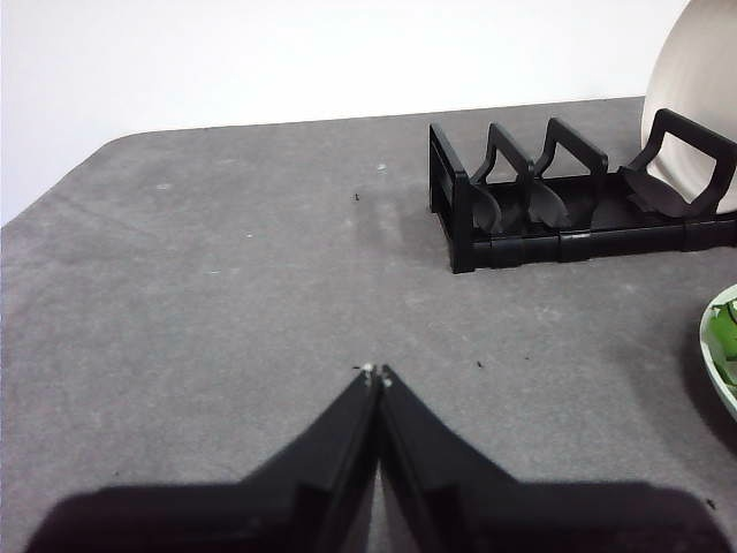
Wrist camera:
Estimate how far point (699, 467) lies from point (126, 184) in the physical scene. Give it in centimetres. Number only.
58.0
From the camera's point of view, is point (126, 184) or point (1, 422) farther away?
point (126, 184)
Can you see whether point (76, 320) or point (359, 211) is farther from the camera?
point (359, 211)
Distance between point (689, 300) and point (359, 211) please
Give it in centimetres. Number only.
27.8
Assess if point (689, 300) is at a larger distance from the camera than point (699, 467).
yes
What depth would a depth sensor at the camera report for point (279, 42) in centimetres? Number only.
69.8
